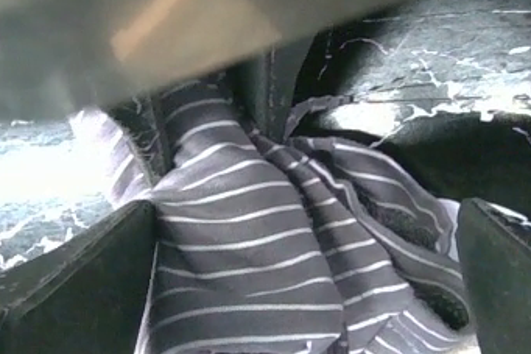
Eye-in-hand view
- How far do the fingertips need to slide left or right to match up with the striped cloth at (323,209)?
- Right by 0.7 centimetres
